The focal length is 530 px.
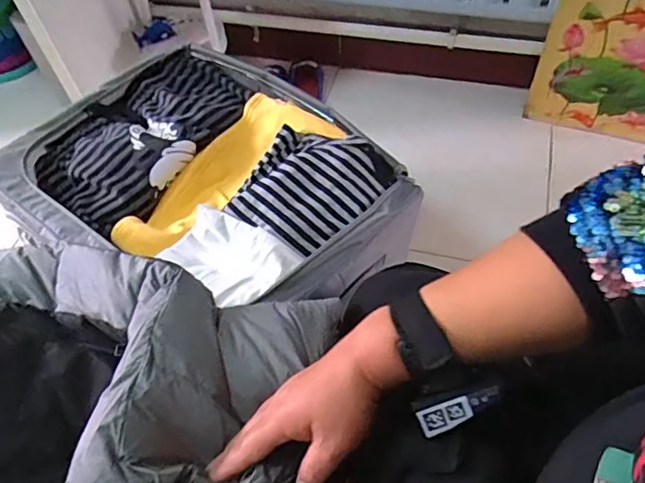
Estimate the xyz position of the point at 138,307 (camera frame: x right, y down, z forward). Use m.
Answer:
(-0.184, 0.066, 0.528)

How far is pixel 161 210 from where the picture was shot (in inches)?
33.56

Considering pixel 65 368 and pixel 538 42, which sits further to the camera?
pixel 538 42

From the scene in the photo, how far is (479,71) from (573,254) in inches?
49.26

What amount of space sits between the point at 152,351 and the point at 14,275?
300 millimetres

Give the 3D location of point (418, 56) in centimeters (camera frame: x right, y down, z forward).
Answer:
(26.0, -50.3, 143.5)

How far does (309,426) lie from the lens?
381 millimetres

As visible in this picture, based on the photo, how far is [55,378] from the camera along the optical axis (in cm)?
55.5

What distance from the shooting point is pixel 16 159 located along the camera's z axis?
33.89 inches

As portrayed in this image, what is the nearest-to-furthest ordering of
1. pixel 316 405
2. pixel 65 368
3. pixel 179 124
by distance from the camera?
pixel 316 405
pixel 65 368
pixel 179 124

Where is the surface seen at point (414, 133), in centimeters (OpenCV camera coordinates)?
(25.2, -29.5, 143.8)

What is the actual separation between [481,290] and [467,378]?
76 millimetres

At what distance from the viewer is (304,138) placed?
0.85m

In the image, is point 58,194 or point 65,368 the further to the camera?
point 58,194

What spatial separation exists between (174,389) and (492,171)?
1.18 meters

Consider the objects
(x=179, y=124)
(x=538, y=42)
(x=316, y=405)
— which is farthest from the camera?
(x=538, y=42)

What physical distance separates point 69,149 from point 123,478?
662 millimetres

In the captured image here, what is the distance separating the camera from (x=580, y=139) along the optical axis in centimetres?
138.2

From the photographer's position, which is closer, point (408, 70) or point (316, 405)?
point (316, 405)

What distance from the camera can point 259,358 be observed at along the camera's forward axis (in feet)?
1.57

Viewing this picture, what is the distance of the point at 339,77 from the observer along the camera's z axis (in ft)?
4.96

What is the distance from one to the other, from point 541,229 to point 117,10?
4.539 ft

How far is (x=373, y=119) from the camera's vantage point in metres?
1.45
